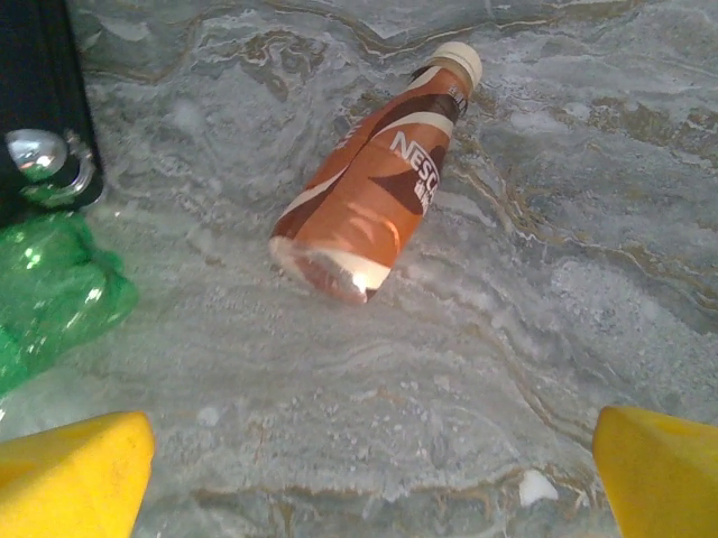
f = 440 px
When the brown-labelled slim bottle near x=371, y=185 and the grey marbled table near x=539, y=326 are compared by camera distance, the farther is the grey marbled table.
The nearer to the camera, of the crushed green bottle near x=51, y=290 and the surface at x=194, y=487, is the crushed green bottle near x=51, y=290.
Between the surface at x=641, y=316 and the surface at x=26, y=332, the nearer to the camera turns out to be the surface at x=26, y=332.
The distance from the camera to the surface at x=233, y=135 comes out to 0.260 m.
